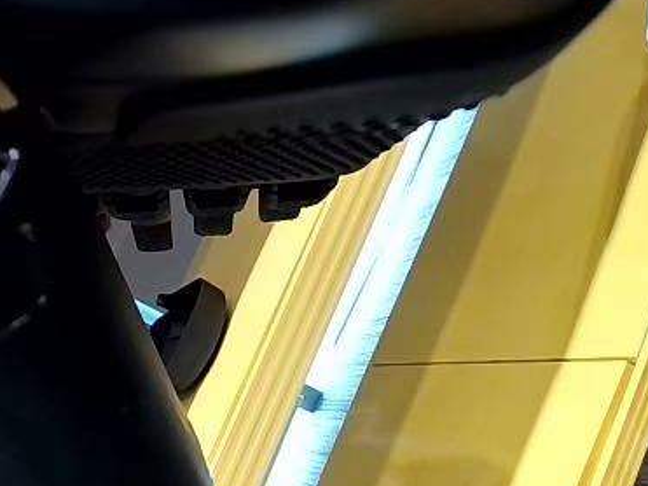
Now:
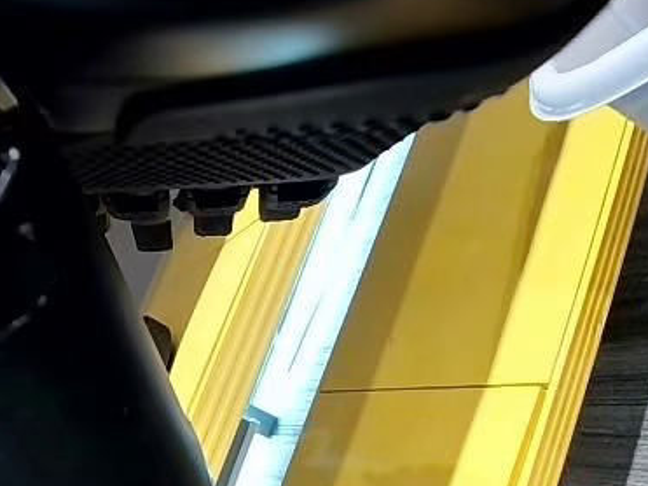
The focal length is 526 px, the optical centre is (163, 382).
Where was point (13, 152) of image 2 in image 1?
on the gripper
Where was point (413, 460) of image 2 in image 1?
[475, 438]
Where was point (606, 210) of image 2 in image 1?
out of view
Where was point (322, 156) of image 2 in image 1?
on the gripper
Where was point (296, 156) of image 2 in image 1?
on the gripper
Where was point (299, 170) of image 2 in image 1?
on the gripper
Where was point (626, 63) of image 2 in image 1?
out of view
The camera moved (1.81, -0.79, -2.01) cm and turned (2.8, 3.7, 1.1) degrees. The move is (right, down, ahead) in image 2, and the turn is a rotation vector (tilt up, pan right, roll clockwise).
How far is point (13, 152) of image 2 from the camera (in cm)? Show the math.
In image 1: it moves with the camera, so can't triangulate
Depth ~ 4.6 cm
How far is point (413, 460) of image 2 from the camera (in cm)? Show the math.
In image 1: (475, 438)
Lens distortion: small
Without the rotation = (475, 438) rotated by (-2.8, -3.7, -1.1) degrees = (434, 456)
Shift in x = 434 - 413 = 21 px
Pixels from centre = 434 - 163 = 271 px
Depth = (focal length * move right - pixels from centre * move ahead) / shift = (526 * 1.81 - 271 * (-2.01)) / 21 = (952.06 - (-544.71)) / 21 = 1496.77 / 21 = 71.3 cm
